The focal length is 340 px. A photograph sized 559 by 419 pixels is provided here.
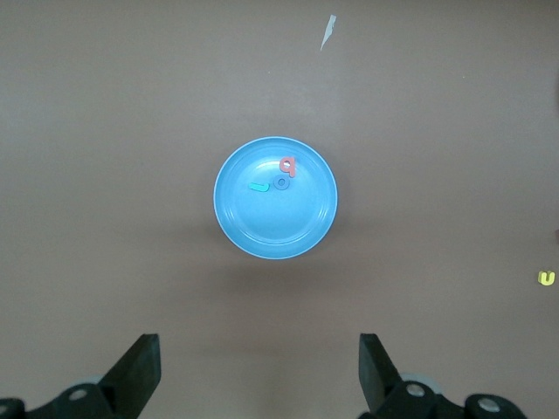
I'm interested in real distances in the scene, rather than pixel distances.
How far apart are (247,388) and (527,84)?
709 mm

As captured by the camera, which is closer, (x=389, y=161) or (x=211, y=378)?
(x=389, y=161)

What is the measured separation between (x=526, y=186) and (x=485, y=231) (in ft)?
0.330

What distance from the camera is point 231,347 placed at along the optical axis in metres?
0.610

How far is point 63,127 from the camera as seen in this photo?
1.782 feet

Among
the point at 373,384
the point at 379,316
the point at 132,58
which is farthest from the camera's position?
the point at 379,316

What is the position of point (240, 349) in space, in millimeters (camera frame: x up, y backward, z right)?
(-247, -611, -75)

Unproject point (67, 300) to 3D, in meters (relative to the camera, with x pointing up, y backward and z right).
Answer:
(-0.154, -0.592, -0.378)

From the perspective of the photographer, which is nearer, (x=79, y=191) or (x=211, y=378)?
(x=79, y=191)

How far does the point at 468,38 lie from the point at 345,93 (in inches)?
8.28

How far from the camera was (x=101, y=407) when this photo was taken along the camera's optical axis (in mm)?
97

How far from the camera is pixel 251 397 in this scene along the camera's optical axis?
2.060 ft

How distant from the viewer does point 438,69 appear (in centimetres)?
53.5

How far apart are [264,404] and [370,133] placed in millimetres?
526

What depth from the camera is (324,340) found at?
0.610 metres

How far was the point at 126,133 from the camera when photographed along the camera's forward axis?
0.546 m

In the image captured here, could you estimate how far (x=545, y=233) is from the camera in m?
0.583

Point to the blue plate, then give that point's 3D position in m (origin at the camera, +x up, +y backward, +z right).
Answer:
(262, 230), at (-0.028, -0.566, -0.033)
